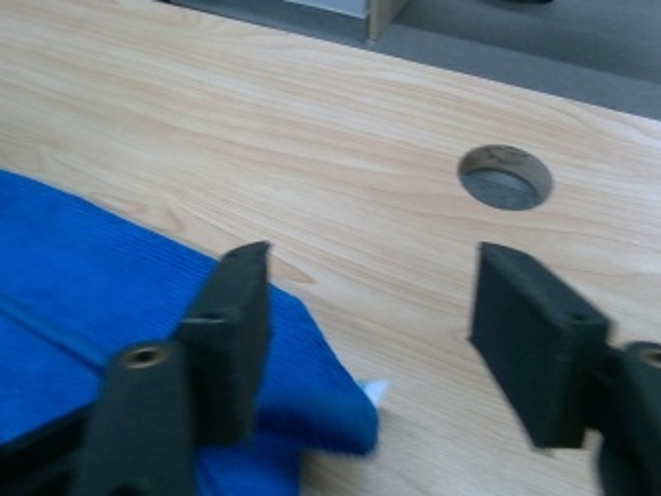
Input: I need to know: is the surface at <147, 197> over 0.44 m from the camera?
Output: No.
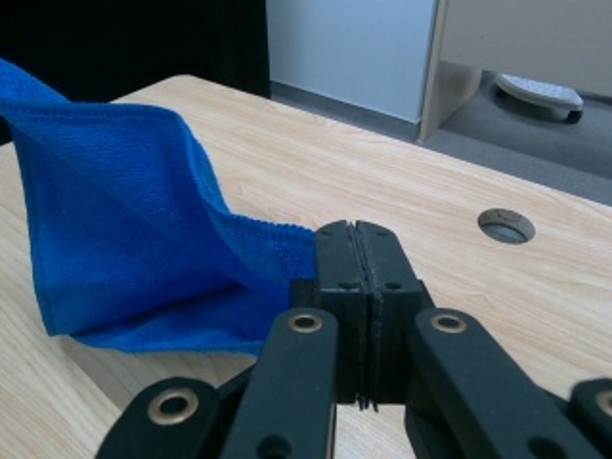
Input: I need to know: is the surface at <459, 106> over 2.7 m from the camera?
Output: No.
